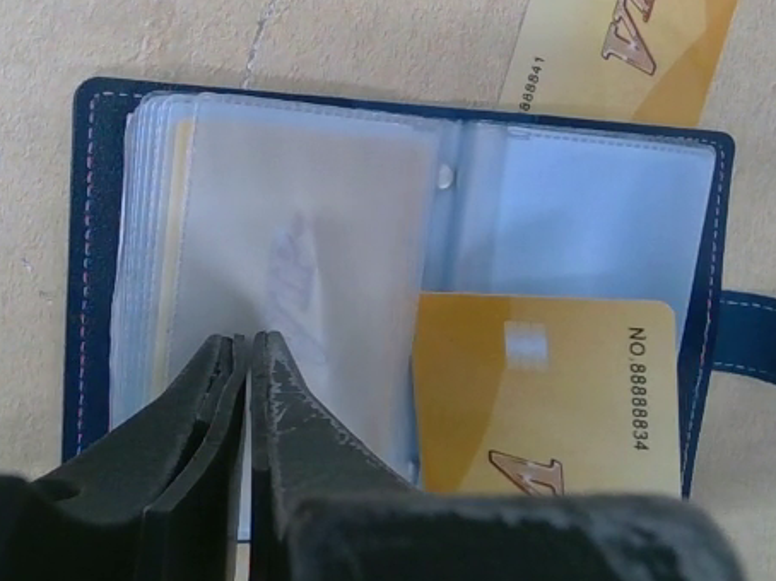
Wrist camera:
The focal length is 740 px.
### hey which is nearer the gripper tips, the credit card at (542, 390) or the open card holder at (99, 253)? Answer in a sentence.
Of the credit card at (542, 390) and the open card holder at (99, 253), the fingers are closer to the open card holder.

